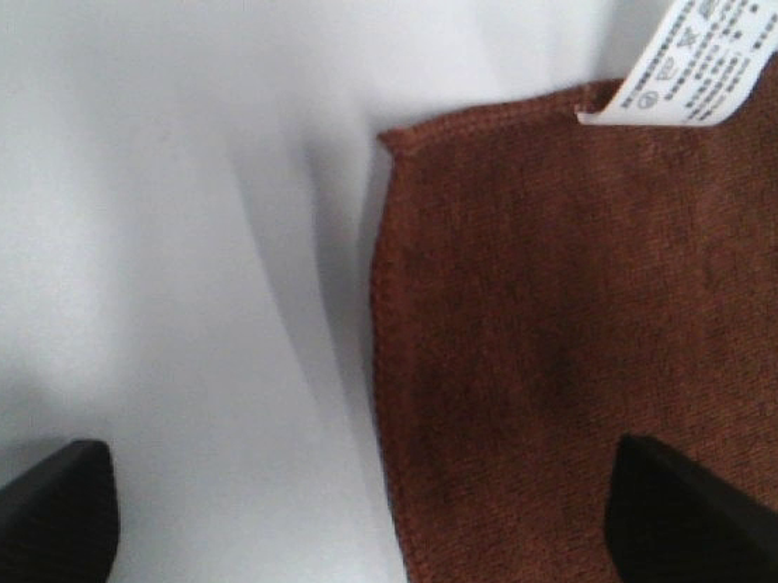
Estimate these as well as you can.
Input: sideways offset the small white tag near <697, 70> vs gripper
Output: 6.1 cm right
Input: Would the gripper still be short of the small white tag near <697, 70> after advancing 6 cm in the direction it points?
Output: no
